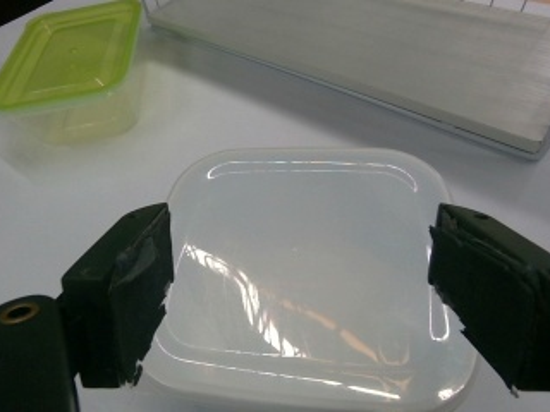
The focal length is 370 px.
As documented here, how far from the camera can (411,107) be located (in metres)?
0.274

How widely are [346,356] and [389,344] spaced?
2.2cm

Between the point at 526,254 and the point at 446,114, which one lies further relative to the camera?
the point at 446,114

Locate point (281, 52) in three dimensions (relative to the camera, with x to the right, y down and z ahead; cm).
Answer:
(0.5, -13.7, 33.1)

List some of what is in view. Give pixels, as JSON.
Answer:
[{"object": "clear container", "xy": [301, 258]}]

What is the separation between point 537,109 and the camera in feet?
0.821

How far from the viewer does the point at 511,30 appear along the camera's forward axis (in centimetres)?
30.7

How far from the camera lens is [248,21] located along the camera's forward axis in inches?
14.55

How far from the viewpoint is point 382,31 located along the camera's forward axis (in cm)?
32.8

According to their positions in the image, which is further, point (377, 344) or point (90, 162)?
point (90, 162)

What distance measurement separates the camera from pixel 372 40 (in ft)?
1.060

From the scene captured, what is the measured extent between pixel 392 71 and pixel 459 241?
244 millimetres

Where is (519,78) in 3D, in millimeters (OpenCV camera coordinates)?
(177, -93, 271)

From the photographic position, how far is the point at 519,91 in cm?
26.2

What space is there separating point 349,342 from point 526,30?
11.56 inches

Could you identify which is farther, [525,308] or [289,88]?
[289,88]

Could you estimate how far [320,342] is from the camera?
19.1 centimetres

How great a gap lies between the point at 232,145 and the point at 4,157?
0.636ft
